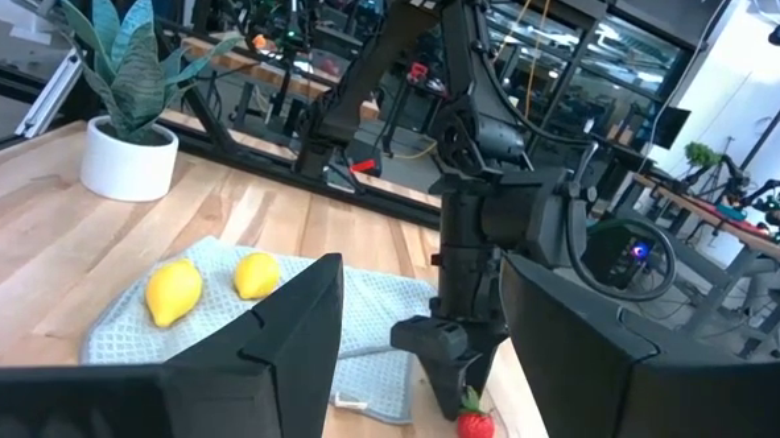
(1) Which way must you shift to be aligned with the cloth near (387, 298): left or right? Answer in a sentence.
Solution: Pretty sure it's left.
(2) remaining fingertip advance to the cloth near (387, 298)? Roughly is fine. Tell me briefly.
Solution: Around 36 centimeters to go.
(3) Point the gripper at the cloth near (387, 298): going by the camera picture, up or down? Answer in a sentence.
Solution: Shift down, then it points at the cloth near (387, 298).
